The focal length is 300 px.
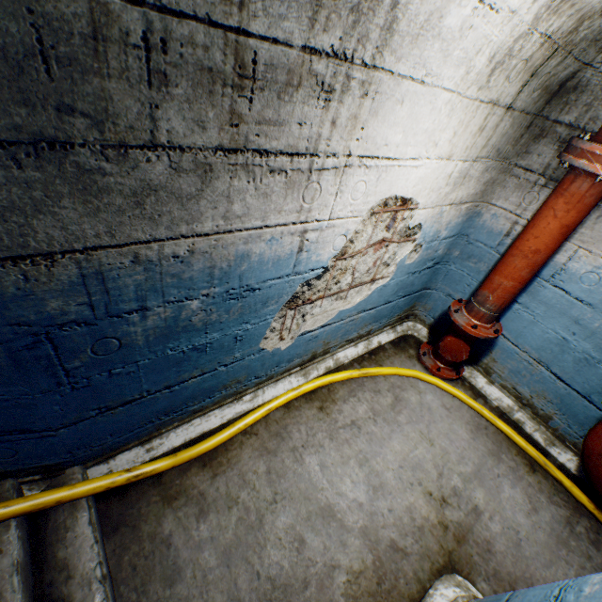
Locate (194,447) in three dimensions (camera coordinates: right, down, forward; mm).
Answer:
(-731, 1001, 2061)

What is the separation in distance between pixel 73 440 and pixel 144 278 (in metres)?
1.06

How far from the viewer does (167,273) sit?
49.9 inches

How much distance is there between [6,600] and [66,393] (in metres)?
0.80

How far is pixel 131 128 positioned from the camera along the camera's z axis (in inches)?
34.8

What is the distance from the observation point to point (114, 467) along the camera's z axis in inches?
73.1

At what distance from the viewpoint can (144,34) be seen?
767mm

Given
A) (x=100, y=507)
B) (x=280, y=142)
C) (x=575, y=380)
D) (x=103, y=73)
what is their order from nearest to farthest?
1. (x=103, y=73)
2. (x=280, y=142)
3. (x=100, y=507)
4. (x=575, y=380)

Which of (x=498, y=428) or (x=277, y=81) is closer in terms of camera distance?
(x=277, y=81)

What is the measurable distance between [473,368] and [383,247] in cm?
192

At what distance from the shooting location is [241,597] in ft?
5.29

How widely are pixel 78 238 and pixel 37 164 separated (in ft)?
0.79

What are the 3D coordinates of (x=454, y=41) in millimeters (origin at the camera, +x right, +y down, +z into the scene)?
(667, -1123, 1305)

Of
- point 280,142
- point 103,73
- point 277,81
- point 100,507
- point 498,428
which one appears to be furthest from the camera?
point 498,428

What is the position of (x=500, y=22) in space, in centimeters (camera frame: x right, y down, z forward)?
(89, -124, 133)

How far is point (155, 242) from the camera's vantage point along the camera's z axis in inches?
45.3

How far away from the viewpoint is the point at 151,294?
1290 millimetres

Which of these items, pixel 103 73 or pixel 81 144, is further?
pixel 81 144

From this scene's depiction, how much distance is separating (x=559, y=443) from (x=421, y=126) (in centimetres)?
298

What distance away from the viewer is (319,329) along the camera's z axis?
94.9 inches

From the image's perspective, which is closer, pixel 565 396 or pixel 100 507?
pixel 100 507

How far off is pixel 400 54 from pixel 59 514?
268 centimetres

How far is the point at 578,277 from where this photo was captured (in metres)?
2.34
